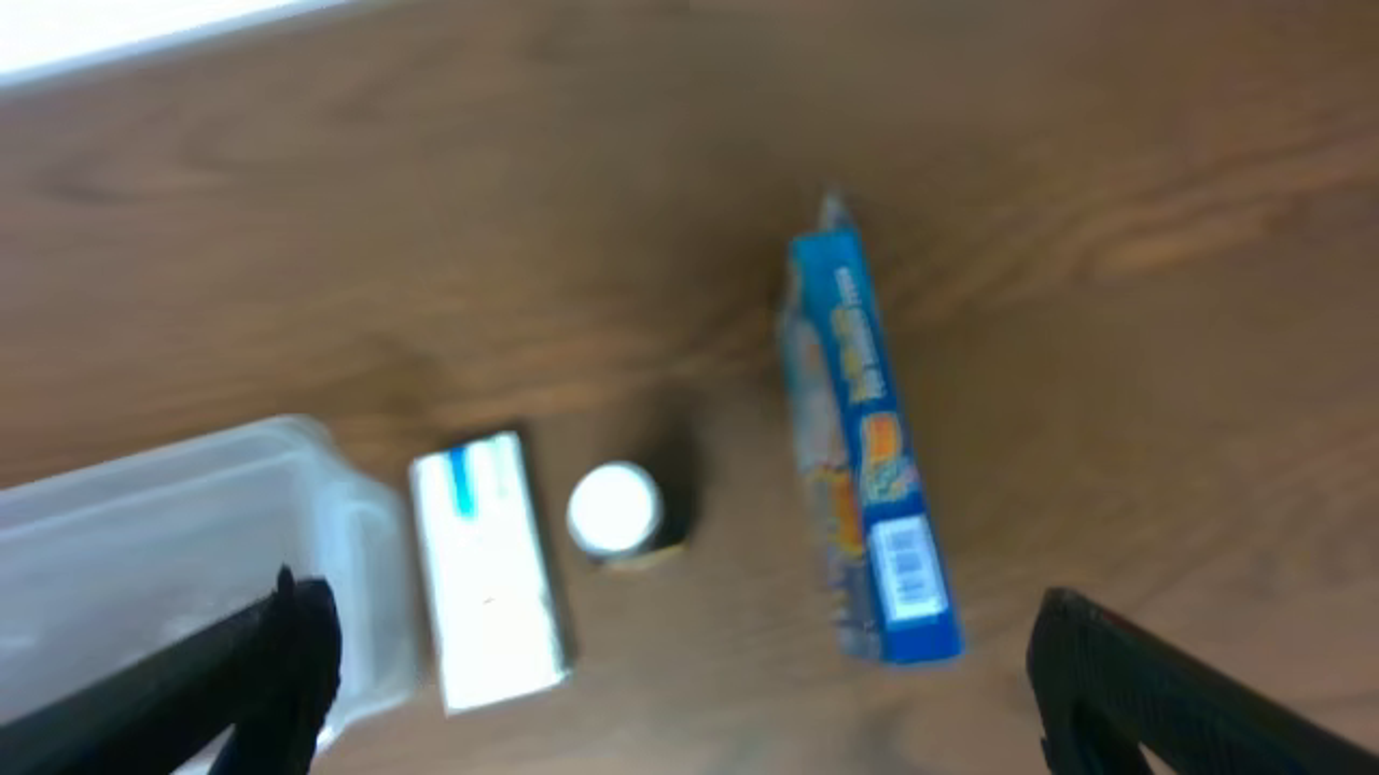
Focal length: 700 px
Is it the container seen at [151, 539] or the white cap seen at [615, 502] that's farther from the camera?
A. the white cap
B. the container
B. the container
